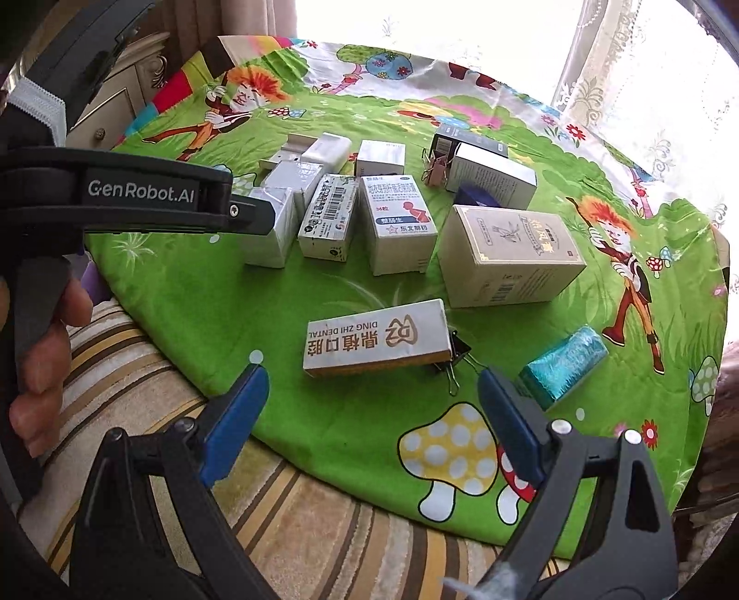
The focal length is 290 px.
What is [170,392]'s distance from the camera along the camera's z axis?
132 millimetres

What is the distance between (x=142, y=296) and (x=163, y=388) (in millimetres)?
85

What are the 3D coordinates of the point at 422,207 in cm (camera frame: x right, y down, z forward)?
(3.3, -5.5, 18.8)

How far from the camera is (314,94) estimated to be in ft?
1.33

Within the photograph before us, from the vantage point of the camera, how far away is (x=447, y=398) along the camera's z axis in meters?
0.16

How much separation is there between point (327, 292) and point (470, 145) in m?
0.20

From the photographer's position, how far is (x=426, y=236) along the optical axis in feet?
0.57

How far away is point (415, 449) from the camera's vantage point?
0.452 ft

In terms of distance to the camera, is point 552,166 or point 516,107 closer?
point 552,166

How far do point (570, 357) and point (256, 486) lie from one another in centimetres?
19.6

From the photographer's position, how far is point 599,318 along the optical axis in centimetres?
19.5

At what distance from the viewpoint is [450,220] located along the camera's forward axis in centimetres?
18.3

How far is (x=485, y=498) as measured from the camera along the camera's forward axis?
121 mm

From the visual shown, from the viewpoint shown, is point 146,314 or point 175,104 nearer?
point 146,314

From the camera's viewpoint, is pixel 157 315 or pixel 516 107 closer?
pixel 157 315

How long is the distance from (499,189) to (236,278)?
0.783 ft

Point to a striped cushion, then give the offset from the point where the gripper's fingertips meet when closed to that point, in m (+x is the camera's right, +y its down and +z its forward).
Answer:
(287,522), offset (-0.042, 0.074, -0.035)

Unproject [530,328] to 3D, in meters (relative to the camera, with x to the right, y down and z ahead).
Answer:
(0.116, 0.031, 0.186)
